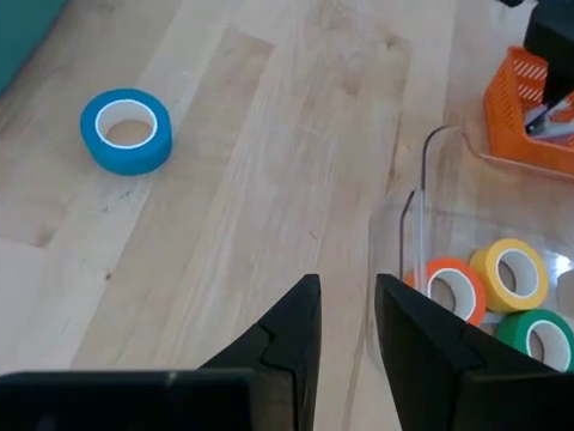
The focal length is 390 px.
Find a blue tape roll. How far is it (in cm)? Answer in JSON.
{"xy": [128, 103], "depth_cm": 29.4}
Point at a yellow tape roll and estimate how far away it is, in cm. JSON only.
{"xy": [511, 252], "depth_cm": 33.3}
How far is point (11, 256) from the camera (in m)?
0.26
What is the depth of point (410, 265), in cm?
33.5
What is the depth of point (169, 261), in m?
0.28
